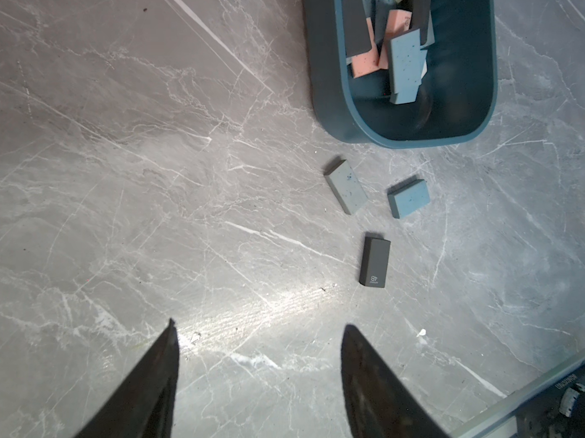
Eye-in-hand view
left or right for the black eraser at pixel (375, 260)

Right

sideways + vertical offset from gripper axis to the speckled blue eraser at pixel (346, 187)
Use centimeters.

Right 7.9cm / down 3.7cm

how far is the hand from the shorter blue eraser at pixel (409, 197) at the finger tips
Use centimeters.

25.0cm

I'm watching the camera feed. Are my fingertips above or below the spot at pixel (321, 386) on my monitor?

Above

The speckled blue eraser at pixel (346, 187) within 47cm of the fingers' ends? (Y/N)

Y

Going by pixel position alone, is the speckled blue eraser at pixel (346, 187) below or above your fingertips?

Above

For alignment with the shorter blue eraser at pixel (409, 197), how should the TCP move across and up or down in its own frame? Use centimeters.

Right 15.1cm / down 5.7cm

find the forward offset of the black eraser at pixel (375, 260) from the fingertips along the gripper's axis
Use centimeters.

15.3cm

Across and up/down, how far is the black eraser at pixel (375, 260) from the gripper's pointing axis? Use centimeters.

Right 11.1cm / down 10.2cm

